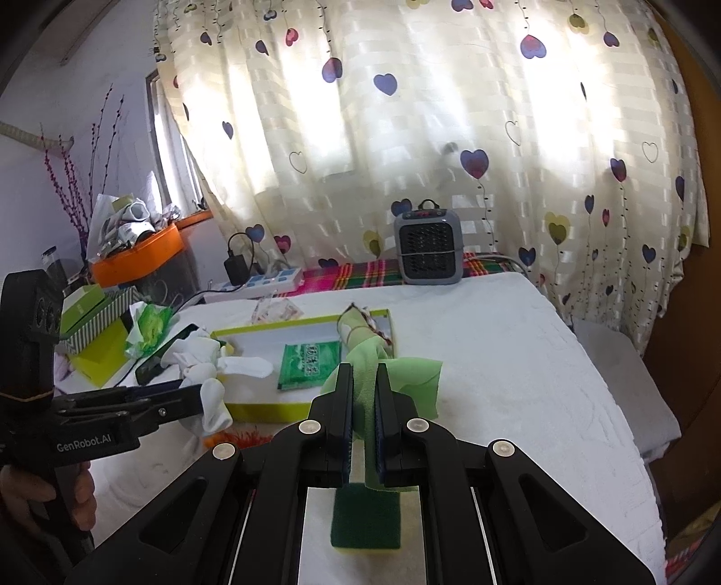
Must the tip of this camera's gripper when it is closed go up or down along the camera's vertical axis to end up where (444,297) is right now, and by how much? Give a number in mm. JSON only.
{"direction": "up", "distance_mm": 44}

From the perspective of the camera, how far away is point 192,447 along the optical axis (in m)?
0.231

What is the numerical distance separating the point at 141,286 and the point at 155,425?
0.627 meters

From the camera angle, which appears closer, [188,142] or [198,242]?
[188,142]

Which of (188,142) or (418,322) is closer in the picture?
(418,322)

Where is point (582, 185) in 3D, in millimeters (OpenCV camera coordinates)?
(496, -258, 423)

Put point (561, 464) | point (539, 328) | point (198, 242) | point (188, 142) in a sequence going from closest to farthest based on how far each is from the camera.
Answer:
point (561, 464), point (539, 328), point (188, 142), point (198, 242)

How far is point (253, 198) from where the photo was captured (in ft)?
1.916

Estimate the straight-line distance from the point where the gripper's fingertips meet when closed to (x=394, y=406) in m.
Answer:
0.042

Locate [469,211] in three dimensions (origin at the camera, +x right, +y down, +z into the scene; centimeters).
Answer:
(24.2, -19.8, 55.0)

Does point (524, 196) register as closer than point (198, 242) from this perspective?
Yes

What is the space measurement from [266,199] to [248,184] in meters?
0.057

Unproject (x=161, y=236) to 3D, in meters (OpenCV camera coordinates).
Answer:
(-0.487, -0.162, 0.549)

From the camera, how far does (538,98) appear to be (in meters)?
0.358

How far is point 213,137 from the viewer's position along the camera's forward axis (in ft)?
1.602

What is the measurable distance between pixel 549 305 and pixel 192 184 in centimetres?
95.3

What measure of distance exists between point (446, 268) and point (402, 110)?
0.327 m

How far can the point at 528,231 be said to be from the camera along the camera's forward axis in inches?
19.05

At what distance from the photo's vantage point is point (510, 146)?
0.403 metres

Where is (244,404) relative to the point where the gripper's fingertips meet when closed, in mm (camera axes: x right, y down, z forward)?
(-115, 67, 120)

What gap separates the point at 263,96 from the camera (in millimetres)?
429

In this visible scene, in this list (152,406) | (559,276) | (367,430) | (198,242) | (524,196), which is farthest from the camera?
(198,242)

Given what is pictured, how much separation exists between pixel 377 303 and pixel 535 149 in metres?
0.468

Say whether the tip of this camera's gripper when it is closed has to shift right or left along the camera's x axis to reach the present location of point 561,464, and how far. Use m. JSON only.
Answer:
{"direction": "right", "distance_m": 0.170}

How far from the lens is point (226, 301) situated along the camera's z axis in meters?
0.568

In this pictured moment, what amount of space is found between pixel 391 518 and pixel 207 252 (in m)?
0.770

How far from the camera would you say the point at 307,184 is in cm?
54.1
